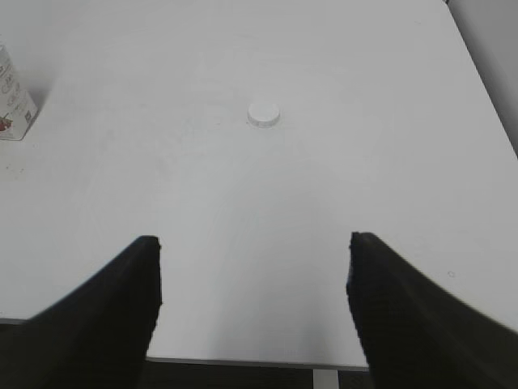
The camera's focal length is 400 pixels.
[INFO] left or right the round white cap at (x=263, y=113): right
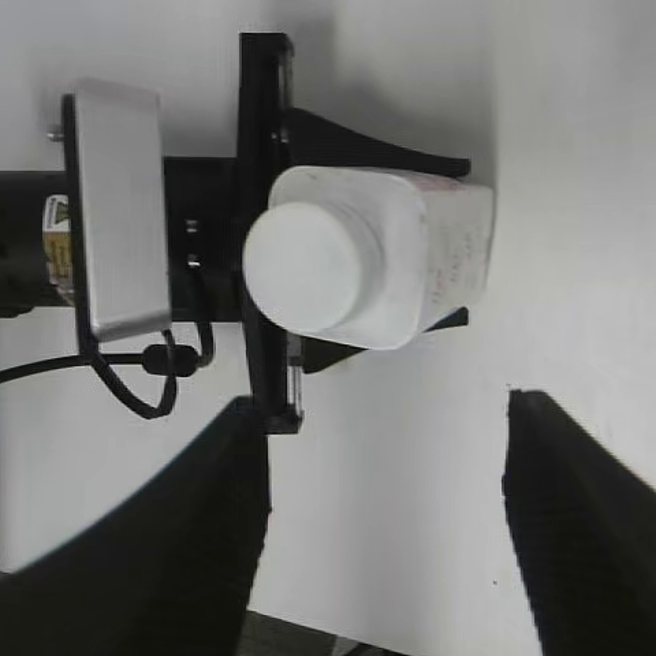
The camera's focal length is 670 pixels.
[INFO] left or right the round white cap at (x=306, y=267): left
